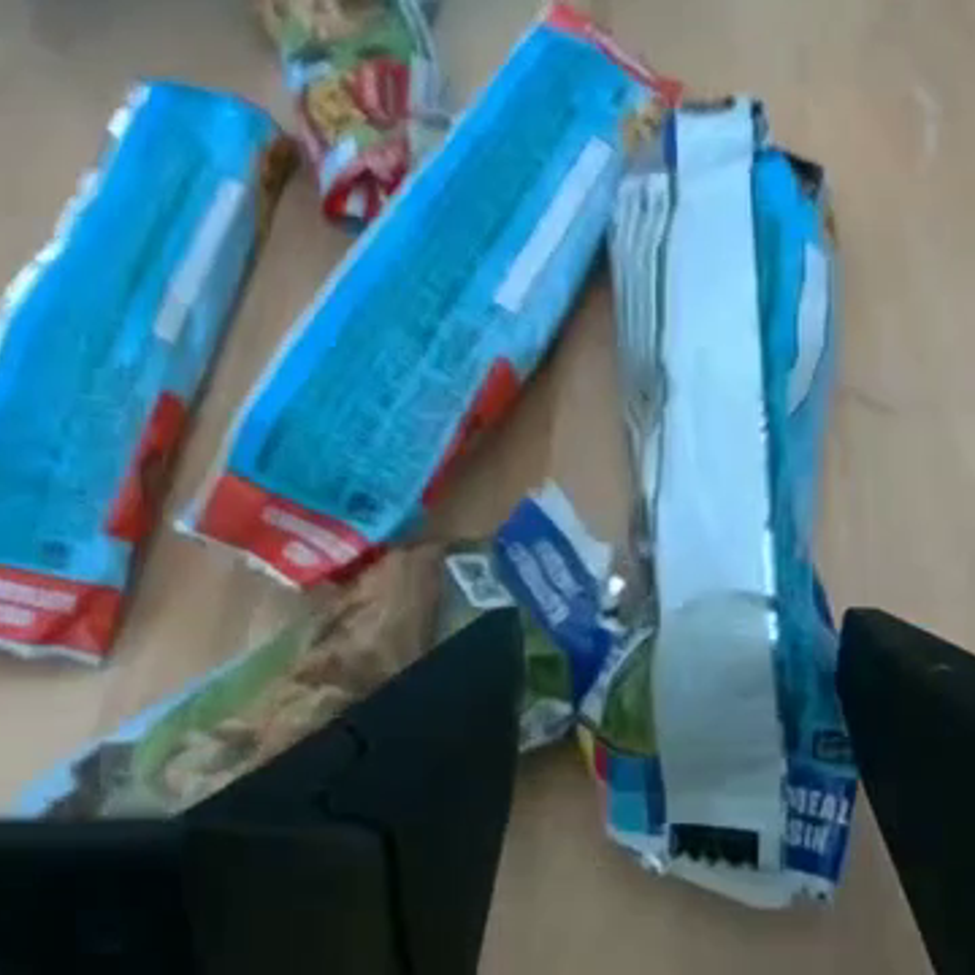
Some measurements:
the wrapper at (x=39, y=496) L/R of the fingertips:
left
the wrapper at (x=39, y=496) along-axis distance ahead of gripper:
4.3 centimeters
